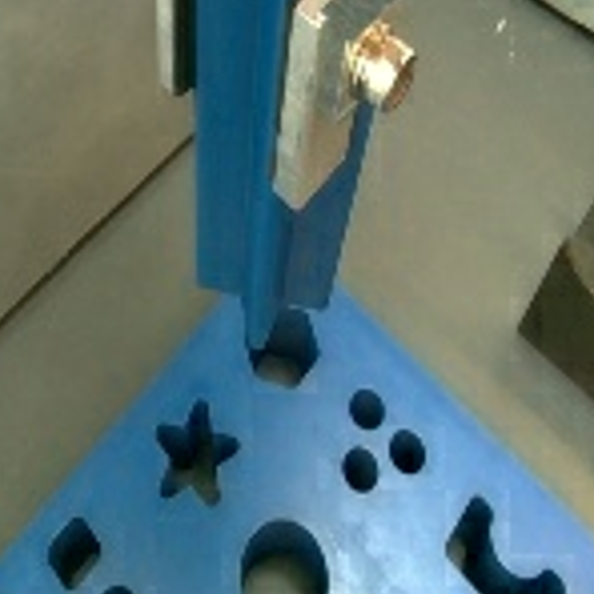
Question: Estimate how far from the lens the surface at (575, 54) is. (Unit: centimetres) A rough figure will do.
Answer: 56 cm

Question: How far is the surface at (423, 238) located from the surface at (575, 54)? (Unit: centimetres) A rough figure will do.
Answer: 21 cm

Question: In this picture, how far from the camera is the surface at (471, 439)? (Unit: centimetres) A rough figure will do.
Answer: 35 cm

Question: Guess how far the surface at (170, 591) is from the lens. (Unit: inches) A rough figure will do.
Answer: 12 in

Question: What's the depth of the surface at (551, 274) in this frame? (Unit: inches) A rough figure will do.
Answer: 16 in

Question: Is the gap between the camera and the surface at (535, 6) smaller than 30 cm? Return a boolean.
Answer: false

